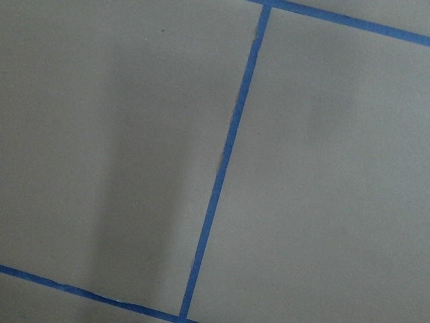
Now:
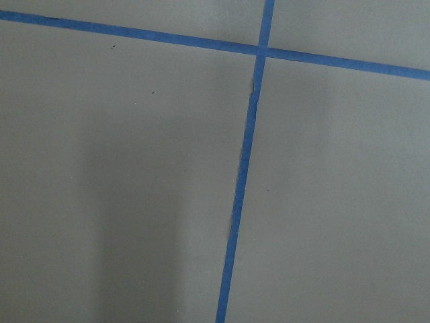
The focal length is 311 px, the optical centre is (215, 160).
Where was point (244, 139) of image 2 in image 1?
[243, 83]
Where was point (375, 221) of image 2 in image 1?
[354, 172]
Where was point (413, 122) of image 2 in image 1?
[403, 83]
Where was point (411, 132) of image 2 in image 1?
[400, 93]
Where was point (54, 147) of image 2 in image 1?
[69, 72]
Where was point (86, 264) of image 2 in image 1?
[88, 181]
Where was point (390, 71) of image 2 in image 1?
[387, 32]
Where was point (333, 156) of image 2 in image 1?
[323, 108]
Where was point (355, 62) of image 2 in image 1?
[355, 20]
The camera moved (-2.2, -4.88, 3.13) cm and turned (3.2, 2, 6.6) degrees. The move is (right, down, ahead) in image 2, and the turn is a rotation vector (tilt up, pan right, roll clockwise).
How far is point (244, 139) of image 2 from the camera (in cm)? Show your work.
In image 1: (243, 83)
Lens distortion: small
Without the rotation = (243, 83) rotated by (-3.2, -2, -6.6) degrees = (224, 99)
Shift in y = 99 − 139 = -40 px
Pixels from centre = 99 − 160 = -61 px
Depth = (focal length × move down − pixels from centre × move ahead) / shift = (311 × (-4.88) − (-61) × 3.13) / (-40) = (-1517.68 − (-190.93)) / (-40) = -1326.75 / (-40) = 33.2 cm
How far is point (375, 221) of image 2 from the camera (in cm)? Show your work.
In image 1: (354, 172)
Lens distortion: small
Without the rotation = (354, 172) rotated by (-3.2, -2, -6.6) degrees = (343, 174)
Shift in y = 174 − 221 = -47 px
Pixels from centre = 174 − 160 = 14 px
Depth = (focal length × move down − pixels from centre × move ahead) / shift = (311 × (-4.88) − 14 × 3.13) / (-47) = (-1517.68 − 43.82) / (-47) = -1561.5 / (-47) = 33.2 cm
